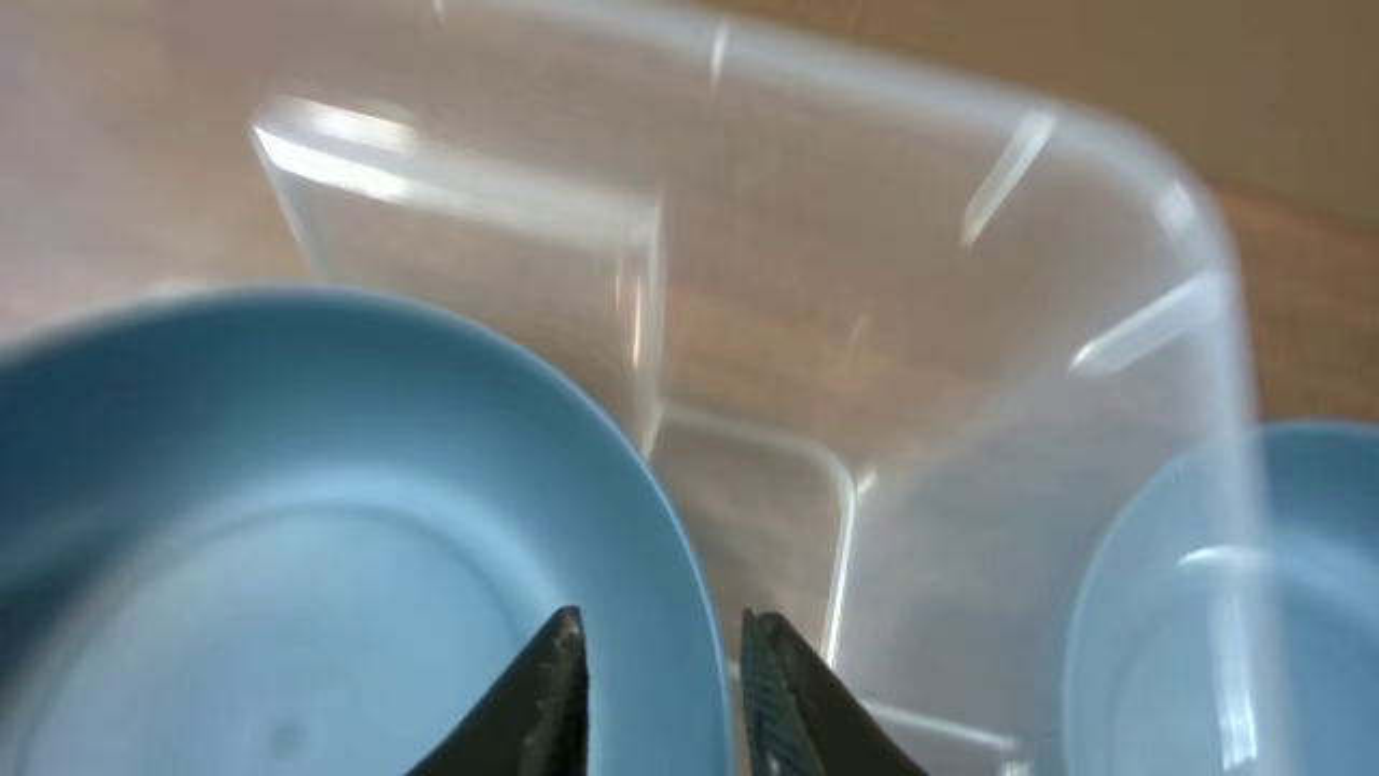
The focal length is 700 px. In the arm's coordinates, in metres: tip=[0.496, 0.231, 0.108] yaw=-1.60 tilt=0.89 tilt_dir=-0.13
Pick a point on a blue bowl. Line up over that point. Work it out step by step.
Blue bowl: at (324, 492)
Where the gripper would land: (631, 685)
Error right in the picture ~ -0.076 m
Error up in the picture ~ 0.038 m
Picture right, in the arm's axes = (cos(yaw), sin(yaw)) = (cos(-1.60), sin(-1.60)) = (-0.029, -1.000)
Picture up, in the arm's axes = (-sin(yaw), cos(yaw)) = (1.000, -0.029)
Move = error right * picture right + error up * picture up = -0.076 * (-0.029, -1.000) + 0.038 * (1.000, -0.029) = (0.040, 0.075) m
New position = tip + move = (0.496, 0.231) + (0.040, 0.075) = (0.536, 0.306) m
Length of the move = sqrt(0.040**2 + 0.075**2) = 0.085 m
Already lined up (within 0.02 m)? 0.085 >= 0.02, so no
